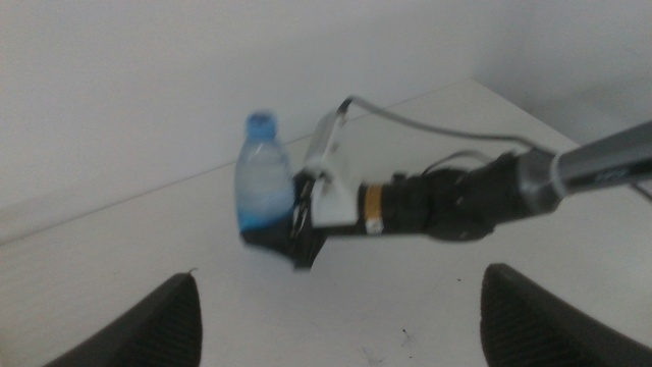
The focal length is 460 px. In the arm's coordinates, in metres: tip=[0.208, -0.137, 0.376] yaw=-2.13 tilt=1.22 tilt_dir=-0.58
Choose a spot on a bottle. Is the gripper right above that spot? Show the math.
Bottle: pixel (262, 184)
Going straight down, the gripper lands: below the image
Offset right in the image ≈ -0.058 m
Offset up in the image ≈ 0.282 m
Image right, in the arm's axes = (cos(yaw), sin(yaw)) = (cos(-2.13), sin(-2.13)) = (-0.531, -0.848)
Image up, in the arm's axes = (-sin(yaw), cos(yaw)) = (0.848, -0.531)
Move = offset right × image right + offset up × image up = -0.058 × (-0.531, -0.848) + 0.282 × (0.848, -0.531) = (0.270, -0.101) m
Target = tip + move = (0.208, -0.137) + (0.270, -0.101) = (0.478, -0.238) m
Distance to move = √(0.270² + (-0.101)²) = 0.288 m
Lined up (within 0.02 m)? 0.288 ≥ 0.02, so no
